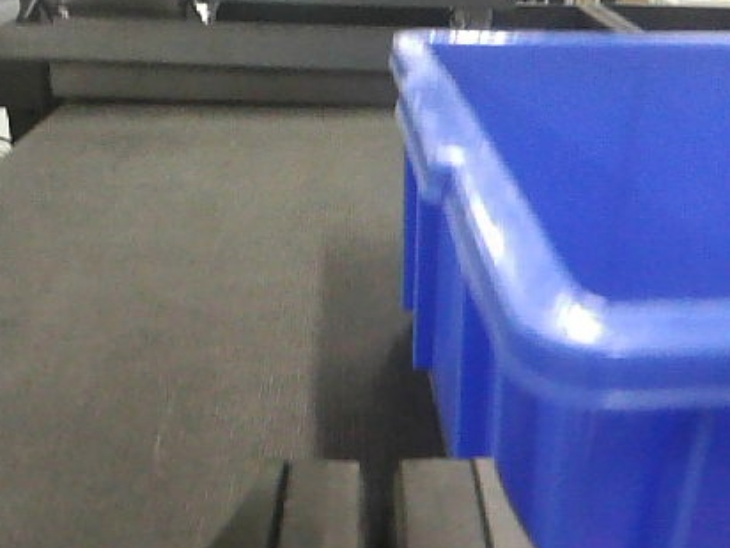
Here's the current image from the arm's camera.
For this image, determine the depth of the bin at pixel column 668, row 323. Answer in m. Tell me briefly. -> The distance from the camera to the bin at pixel column 668, row 323 is 0.178 m.
Is the spot at pixel column 677, row 405 further away from the camera than the belt at pixel column 85, row 339? (Y/N) -> N.
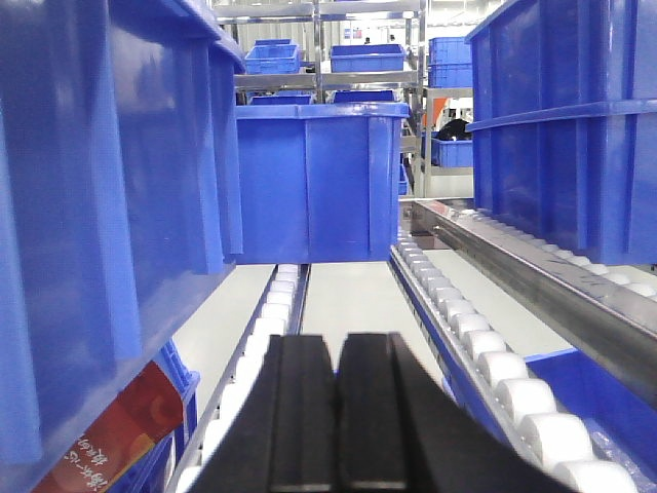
For this image, determine the depth of the spot at pixel column 597, row 91. Answer in m. Tell me briefly. -> The distance from the camera to the spot at pixel column 597, row 91 is 0.538 m.
Is the spot at pixel column 106, row 48 further away from the camera than the spot at pixel column 235, row 473? (Y/N) -> Y.
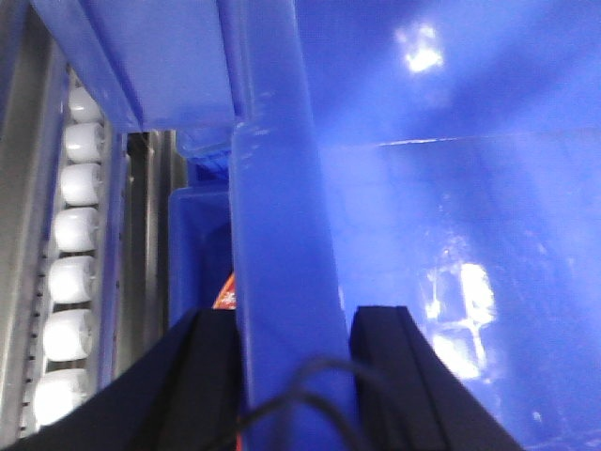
For this image, determine the depth of the spot at pixel column 509, row 378. Answer in m. Tell me briefly. -> The distance from the camera to the spot at pixel column 509, row 378 is 0.270 m.
Is the spot at pixel column 91, row 308 further away from the camera than the spot at pixel column 132, row 43? (Y/N) -> Y.
